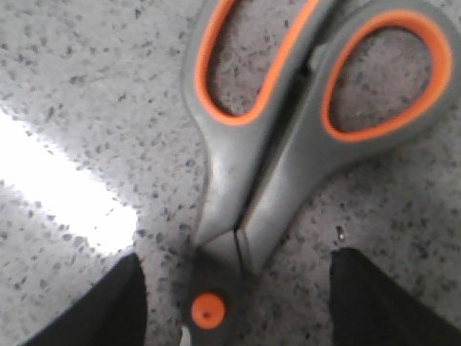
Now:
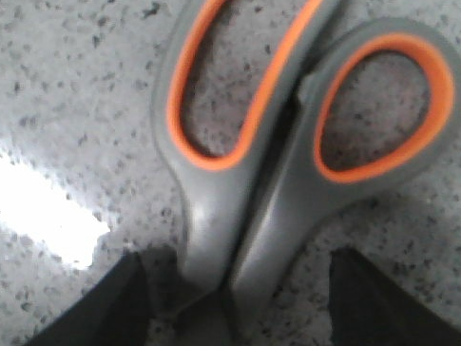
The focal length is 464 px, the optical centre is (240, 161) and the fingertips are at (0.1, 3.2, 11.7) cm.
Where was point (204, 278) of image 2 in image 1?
[221, 218]
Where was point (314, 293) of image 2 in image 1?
[318, 242]
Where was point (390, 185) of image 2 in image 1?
[391, 146]
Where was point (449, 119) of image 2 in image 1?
[448, 87]
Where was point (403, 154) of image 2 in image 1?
[404, 118]
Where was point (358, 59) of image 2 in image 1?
[366, 32]
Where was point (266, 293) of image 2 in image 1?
[275, 235]
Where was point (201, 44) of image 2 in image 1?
[227, 17]
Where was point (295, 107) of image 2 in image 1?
[307, 74]
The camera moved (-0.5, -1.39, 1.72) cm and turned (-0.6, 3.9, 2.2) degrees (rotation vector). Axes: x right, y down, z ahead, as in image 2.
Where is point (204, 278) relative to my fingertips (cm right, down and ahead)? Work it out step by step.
Same point in image 1: (221, 218)
Lens distortion: small
Without the rotation = (221, 218) rotated by (0.6, -3.9, -2.2) degrees = (191, 215)
Shift in y = 215 - 278 = -63 px
Pixels from centre = 215 - 161 = 54 px
Depth = (focal length * move down - pixels from centre * move ahead) / shift = (464 * (-1.39) - 54 * 1.72) / (-63) = (-644.96 - 92.88) / (-63) = -737.84 / (-63) = 11.7 cm
Right of the camera = (x - centre x) * depth / focal length = (204 - 240) * 11.7 / 464 = -0.9 cm
Down from the camera = (y - centre y) * depth / focal length = (278 - 161) * 11.7 / 464 = 3.0 cm
Offset = (right, down, depth) - fingertips = (-0.9, 3.0, 11.7) - (0.1, 3.2, 11.7) = (-1.0, -0.2, 0.0) cm
Between the fingers? yes
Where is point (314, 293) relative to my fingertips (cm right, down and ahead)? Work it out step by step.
Same point in image 1: (318, 242)
Lens distortion: small
Without the rotation = (318, 242) rotated by (0.6, -3.9, -2.2) degrees = (289, 234)
Shift in y = 234 - 293 = -59 px
Pixels from centre = 234 - 161 = 73 px
Depth = (focal length * move down - pixels from centre * move ahead) / shift = (464 * (-1.39) - 73 * 1.72) / (-59) = (-644.96 - 125.56) / (-59) = -770.52 / (-59) = 13.1 cm
Right of the camera = (x - centre x) * depth / focal length = (314 - 240) * 13.1 / 464 = 2.1 cm
Down from the camera = (y - centre y) * depth / focal length = (293 - 161) * 13.1 / 464 = 3.7 cm
Offset = (right, down, depth) - fingertips = (2.1, 3.7, 13.1) - (0.1, 3.2, 11.7) = (2.0, 0.5, 1.4) cm
Between the fingers? maybe
